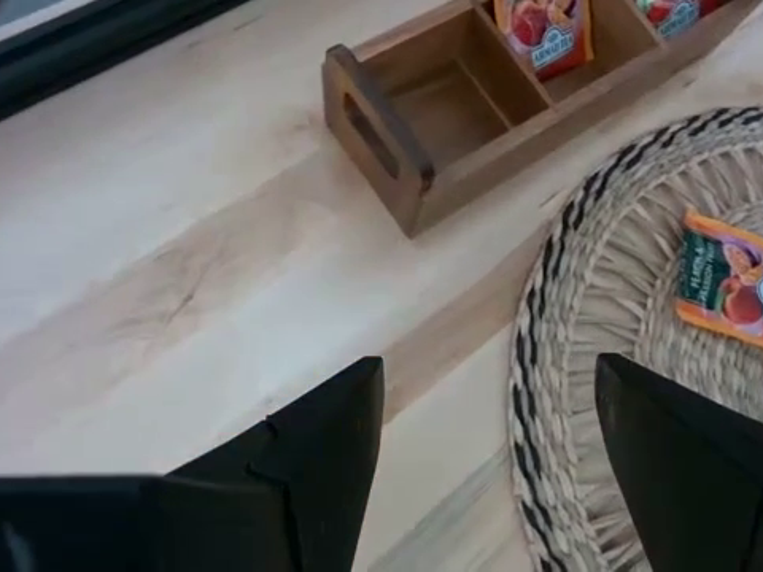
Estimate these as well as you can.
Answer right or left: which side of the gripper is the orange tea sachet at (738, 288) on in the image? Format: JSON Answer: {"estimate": "right"}
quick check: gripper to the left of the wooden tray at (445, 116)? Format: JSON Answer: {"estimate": false}
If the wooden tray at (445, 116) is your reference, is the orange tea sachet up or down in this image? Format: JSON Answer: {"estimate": "down"}
